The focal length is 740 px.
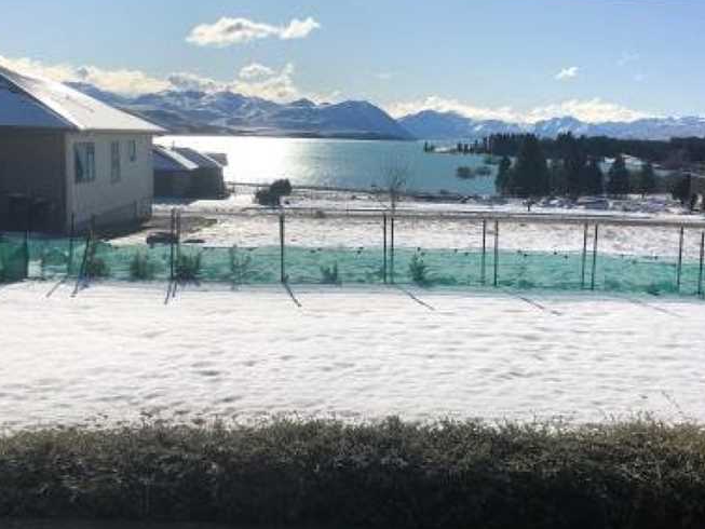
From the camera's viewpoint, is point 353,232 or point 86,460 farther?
point 353,232

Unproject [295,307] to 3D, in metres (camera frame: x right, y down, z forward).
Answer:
(-0.91, 0.68, 11.81)

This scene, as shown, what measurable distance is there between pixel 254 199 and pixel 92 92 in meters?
9.52

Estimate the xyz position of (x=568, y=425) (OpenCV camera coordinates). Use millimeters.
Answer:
(1686, 1260, 5785)

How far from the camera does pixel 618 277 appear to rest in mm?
14433

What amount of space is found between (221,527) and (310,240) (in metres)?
19.0

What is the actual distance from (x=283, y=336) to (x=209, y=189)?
31.2 meters

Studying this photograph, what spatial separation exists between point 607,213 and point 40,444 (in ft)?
115

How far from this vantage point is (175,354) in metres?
8.69

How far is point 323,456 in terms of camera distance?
3.97 m

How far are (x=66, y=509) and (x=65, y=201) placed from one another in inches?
709

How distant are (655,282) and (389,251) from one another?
5587 mm

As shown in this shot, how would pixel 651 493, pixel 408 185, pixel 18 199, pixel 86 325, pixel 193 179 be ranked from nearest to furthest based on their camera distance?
pixel 651 493 → pixel 86 325 → pixel 18 199 → pixel 193 179 → pixel 408 185

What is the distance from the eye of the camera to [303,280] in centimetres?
1379

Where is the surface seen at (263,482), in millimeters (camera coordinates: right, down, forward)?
(-468, 1150, 3924)

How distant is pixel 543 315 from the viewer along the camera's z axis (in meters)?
11.6

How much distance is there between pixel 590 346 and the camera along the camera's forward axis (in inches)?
381

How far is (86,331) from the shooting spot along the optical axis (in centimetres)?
974

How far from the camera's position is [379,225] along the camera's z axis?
88.5ft

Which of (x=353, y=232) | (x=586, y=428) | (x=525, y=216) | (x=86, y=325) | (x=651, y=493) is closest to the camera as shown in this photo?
(x=651, y=493)

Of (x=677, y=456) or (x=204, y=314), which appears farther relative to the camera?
(x=204, y=314)

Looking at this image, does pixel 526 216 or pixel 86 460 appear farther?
pixel 526 216

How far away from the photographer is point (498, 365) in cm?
855
